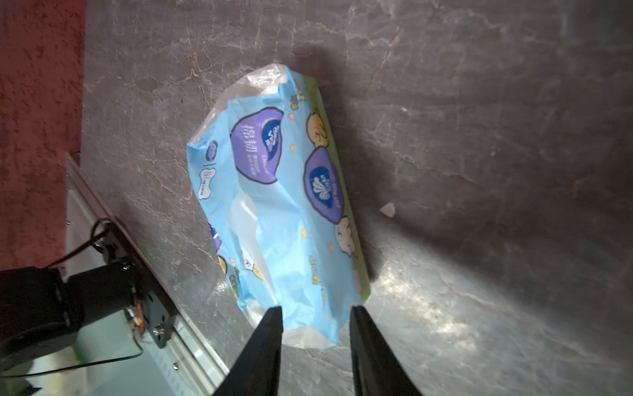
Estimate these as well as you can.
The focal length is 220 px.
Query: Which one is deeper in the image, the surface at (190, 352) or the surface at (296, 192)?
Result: The surface at (190, 352)
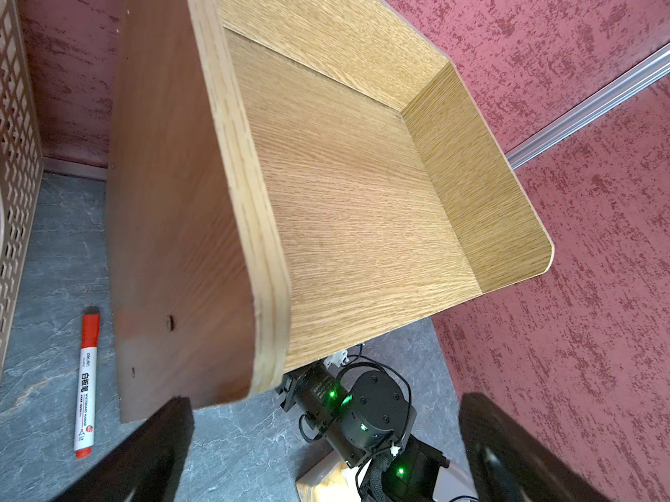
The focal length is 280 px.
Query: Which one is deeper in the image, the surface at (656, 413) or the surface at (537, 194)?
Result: The surface at (537, 194)
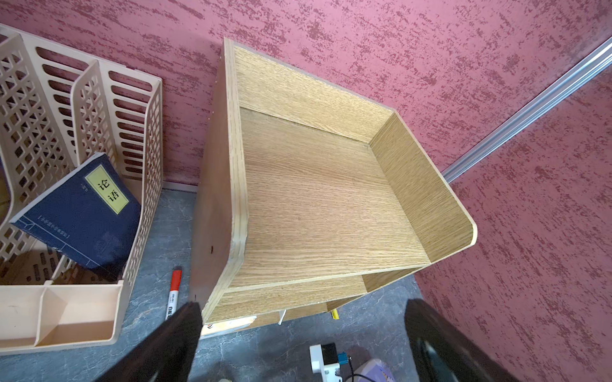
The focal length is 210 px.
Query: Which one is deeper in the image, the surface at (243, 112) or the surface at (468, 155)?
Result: The surface at (468, 155)
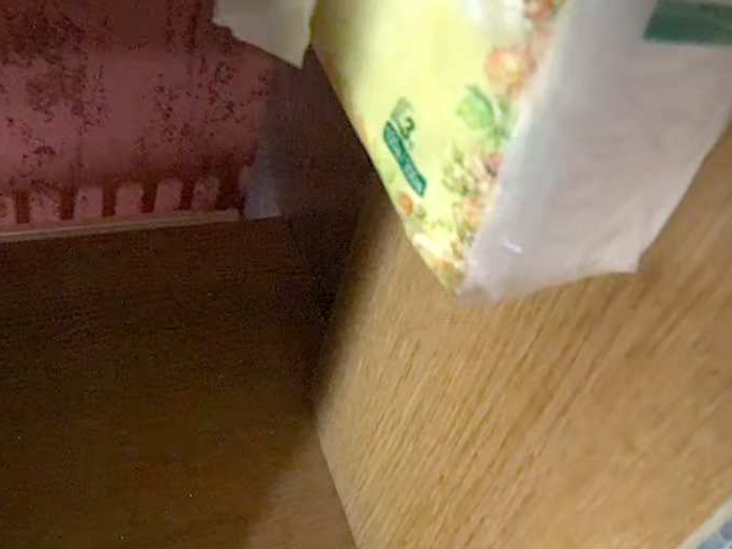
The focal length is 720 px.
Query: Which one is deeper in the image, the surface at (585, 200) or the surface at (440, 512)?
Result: The surface at (440, 512)
